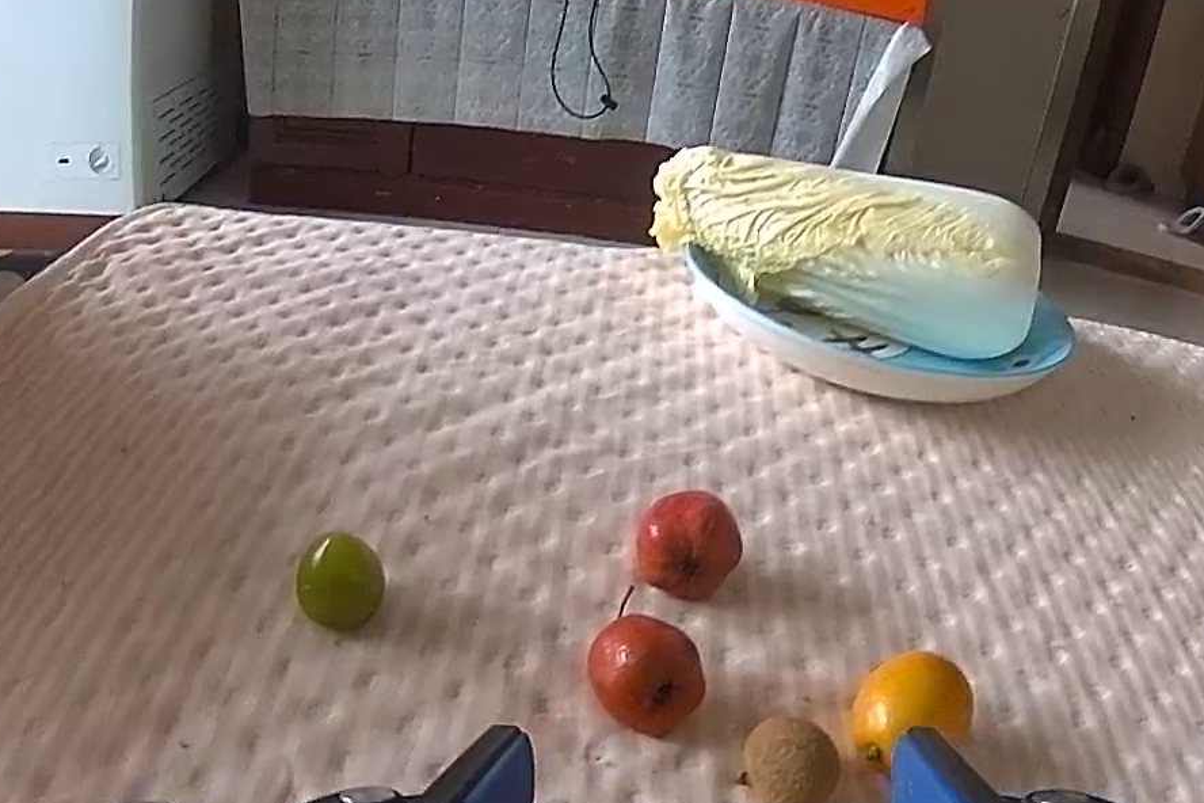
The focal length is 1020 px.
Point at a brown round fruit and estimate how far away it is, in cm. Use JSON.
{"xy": [788, 761], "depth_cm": 25.0}
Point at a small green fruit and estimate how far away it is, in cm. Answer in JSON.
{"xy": [336, 577], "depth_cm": 27.2}
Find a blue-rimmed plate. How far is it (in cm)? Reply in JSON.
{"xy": [932, 375], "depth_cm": 42.6}
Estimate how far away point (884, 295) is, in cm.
47.2
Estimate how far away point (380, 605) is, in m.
0.294
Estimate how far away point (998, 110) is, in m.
2.064
